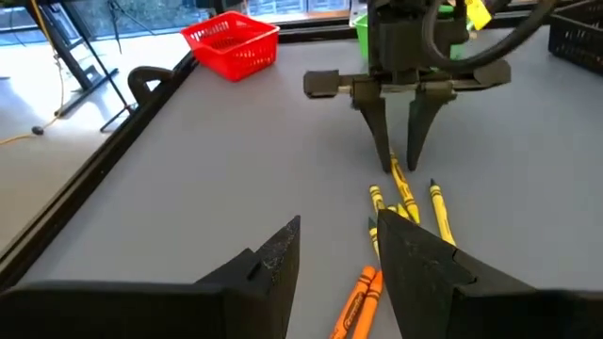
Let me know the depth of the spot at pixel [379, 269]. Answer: Approx. 233 mm
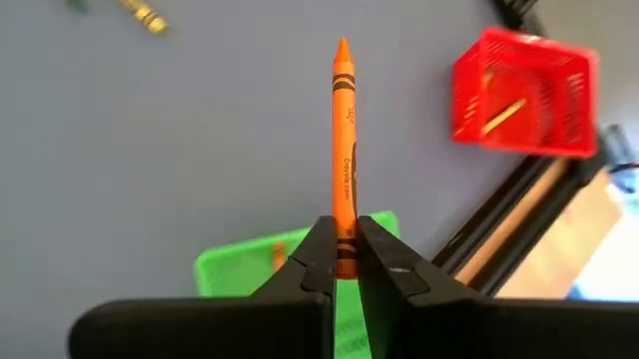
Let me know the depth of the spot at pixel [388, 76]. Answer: Approx. 329 mm
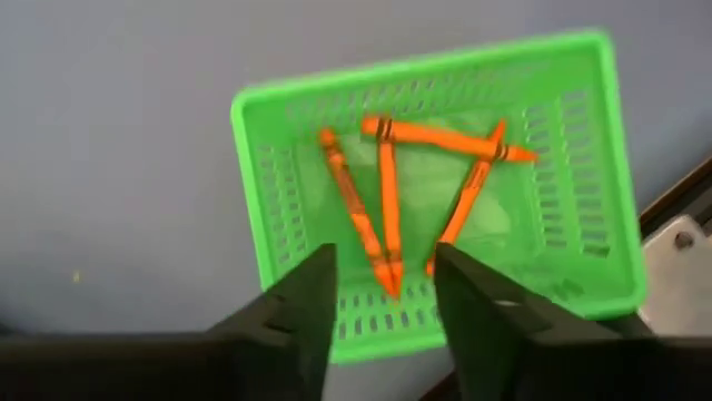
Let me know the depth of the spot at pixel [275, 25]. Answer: Approx. 199 mm
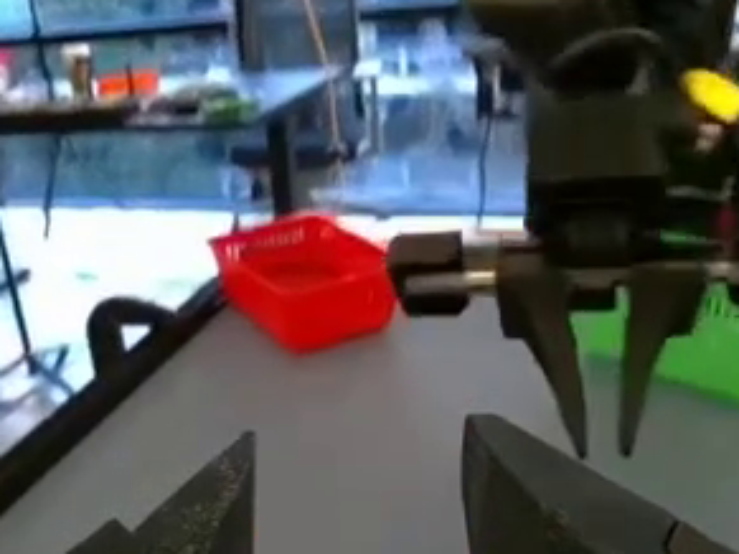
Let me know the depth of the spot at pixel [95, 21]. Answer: Approx. 3400 mm
